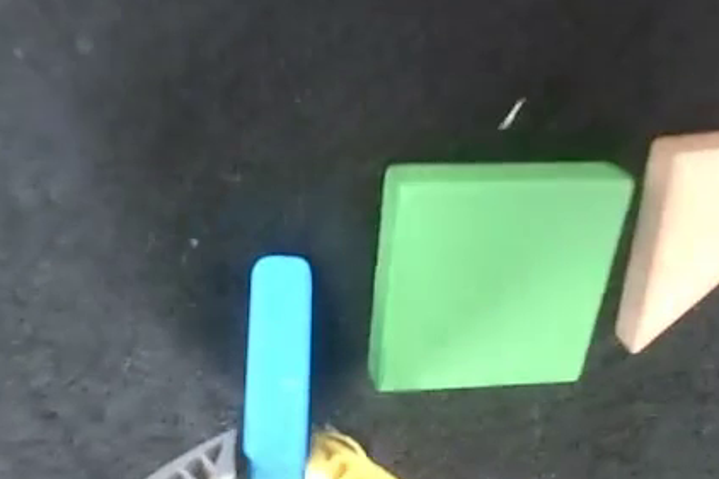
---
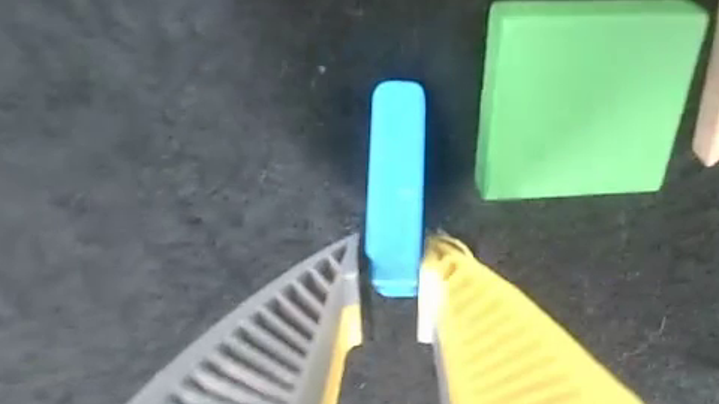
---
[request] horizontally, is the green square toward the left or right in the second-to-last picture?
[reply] right
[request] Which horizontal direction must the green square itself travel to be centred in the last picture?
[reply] left
